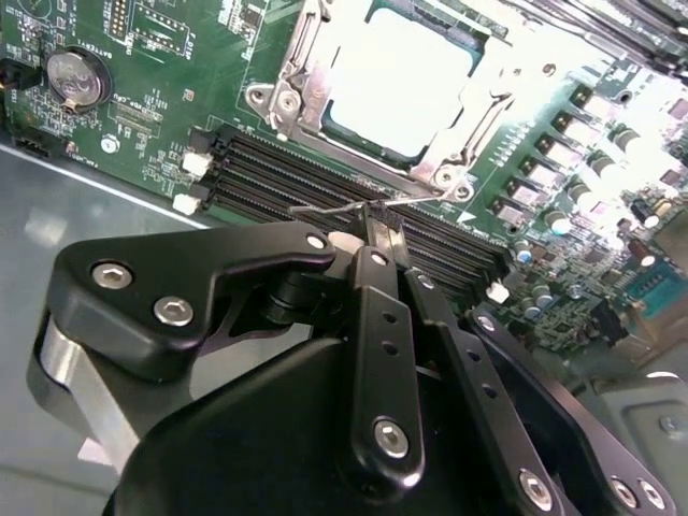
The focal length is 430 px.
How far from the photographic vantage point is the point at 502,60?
0.148m

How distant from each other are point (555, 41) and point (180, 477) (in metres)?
0.169

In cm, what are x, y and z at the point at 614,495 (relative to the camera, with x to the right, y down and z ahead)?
(5.0, 4.4, 7.7)

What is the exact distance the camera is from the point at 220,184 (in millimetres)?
185

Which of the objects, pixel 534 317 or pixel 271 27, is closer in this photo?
pixel 271 27

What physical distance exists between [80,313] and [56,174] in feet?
0.477

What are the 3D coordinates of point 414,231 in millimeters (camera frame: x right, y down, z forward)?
(33, -11, 198)

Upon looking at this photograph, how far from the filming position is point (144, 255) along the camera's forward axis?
0.268 feet

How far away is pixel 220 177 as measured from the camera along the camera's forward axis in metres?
0.182

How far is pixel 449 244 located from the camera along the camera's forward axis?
7.87 inches

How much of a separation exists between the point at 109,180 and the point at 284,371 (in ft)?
0.518

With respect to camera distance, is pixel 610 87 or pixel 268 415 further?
pixel 610 87

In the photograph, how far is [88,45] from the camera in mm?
160

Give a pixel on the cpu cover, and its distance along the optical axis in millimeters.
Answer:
[287, 99], 161 millimeters

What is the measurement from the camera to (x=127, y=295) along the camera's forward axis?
72mm

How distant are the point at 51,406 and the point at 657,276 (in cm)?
23.7

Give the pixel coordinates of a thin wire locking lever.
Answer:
[324,208]

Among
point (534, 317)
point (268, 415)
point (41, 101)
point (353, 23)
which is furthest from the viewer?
point (534, 317)

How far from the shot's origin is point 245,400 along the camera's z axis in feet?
0.224
